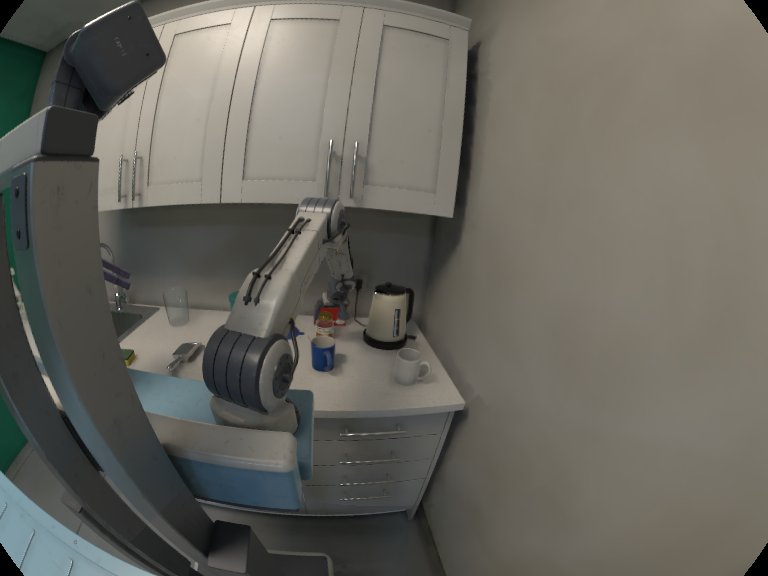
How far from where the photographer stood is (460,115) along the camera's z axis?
765 millimetres

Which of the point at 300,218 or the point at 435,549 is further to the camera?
the point at 435,549

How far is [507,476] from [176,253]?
1528 millimetres

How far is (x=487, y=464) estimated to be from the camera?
67.1 cm

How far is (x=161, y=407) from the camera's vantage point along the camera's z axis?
12.80 inches

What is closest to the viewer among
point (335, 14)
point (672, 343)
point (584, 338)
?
point (672, 343)

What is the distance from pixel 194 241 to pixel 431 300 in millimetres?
1121

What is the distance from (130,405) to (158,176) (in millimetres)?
876

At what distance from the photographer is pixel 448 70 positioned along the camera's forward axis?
70.5cm

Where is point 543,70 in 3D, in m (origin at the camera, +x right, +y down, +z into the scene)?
(0.397, -0.541, 0.459)

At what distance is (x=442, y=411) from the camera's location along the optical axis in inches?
29.92

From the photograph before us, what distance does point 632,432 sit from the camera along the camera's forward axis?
27.4 centimetres

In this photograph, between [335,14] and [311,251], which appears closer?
[311,251]

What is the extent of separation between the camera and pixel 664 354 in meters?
0.25

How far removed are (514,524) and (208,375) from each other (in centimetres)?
78.2

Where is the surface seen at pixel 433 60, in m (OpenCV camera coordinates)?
(0.164, -0.753, 0.693)

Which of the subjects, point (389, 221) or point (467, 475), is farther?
point (389, 221)

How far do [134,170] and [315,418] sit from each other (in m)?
0.99

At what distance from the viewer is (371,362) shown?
0.94 meters

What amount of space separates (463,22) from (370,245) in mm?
999

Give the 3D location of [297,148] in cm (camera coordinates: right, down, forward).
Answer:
(-25.9, -41.7, 73.1)

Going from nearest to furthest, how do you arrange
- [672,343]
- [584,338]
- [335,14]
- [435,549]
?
[672,343]
[584,338]
[335,14]
[435,549]

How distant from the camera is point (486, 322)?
30.80 inches
